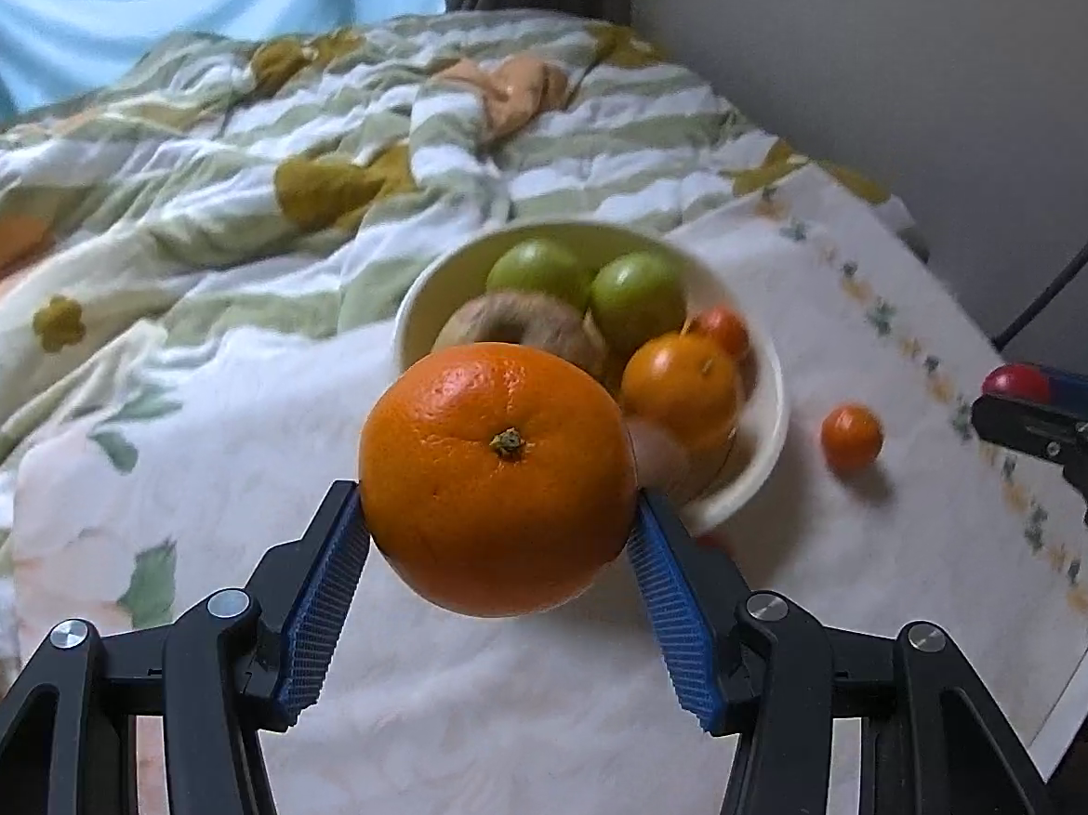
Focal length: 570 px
Query: Is there more horizontal room between the bowl at (728, 482) and the right edge of the photo than between it and the left edge?
Result: No
Query: Which border of the image, right or left, is nearer to the bowl at (728, 482)?
Result: Right
Query: Suppose a cable pulls the orange at (496, 456) and the kiwi at (522, 319) toward the lens at the same speed. Does the kiwi at (522, 319) arrive first?
Result: No
Query: Towing the kiwi at (522, 319) and the orange at (496, 456) away from the lens together, is the kiwi at (522, 319) the trailing one?
Result: No
